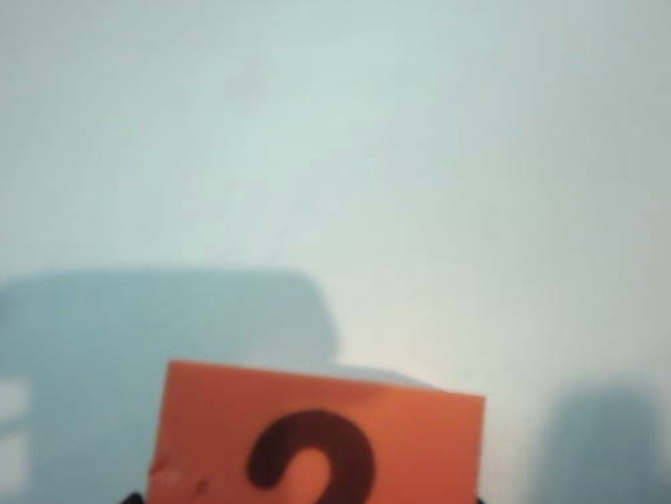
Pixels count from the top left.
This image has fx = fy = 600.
Under 20cm from the camera, the orange block at (312, 482)? Format: JSON -> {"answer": true}
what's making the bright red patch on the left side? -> the patch on the left is bluish, not red
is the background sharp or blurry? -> blurry
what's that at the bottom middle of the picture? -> an orange card or block with a dark curved mark
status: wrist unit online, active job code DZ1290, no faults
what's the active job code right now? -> the active job code is DZ1290.
